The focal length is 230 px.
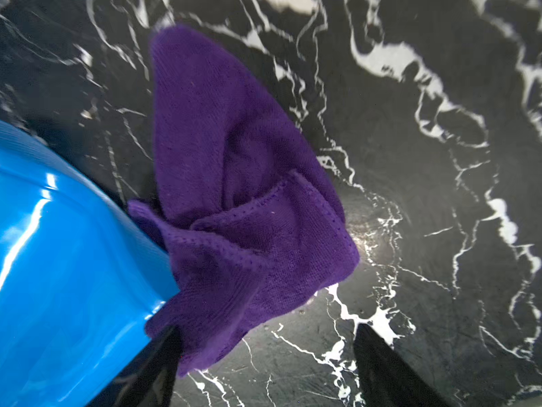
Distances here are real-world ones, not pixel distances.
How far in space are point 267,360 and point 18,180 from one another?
0.196 metres

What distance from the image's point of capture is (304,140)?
0.125m

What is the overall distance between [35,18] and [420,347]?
0.303 meters

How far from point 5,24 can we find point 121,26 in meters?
0.071

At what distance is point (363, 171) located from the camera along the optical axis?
0.430ft

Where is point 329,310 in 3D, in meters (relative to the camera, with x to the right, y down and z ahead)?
(0.040, 0.068, 0.155)

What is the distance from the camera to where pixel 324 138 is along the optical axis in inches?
5.08

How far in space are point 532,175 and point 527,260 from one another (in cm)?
4.8

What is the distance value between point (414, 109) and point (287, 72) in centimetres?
7.0

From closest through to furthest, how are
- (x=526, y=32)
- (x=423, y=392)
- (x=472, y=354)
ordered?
(x=423, y=392) < (x=526, y=32) < (x=472, y=354)

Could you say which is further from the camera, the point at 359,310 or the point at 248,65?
the point at 359,310

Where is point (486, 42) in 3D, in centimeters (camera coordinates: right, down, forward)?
(10.5, -7.3, 11.2)

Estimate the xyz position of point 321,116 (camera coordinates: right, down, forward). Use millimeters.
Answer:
(28, -45, 126)

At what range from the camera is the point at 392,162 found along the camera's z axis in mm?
129

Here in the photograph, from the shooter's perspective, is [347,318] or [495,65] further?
[347,318]

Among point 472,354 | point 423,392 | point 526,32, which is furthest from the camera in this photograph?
point 472,354

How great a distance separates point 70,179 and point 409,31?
0.205m

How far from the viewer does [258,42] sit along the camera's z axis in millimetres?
120

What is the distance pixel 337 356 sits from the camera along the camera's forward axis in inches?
6.43

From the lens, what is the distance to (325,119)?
12.6 centimetres

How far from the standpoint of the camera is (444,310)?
5.81 inches

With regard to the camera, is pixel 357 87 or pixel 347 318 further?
pixel 347 318

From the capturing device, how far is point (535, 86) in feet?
0.377
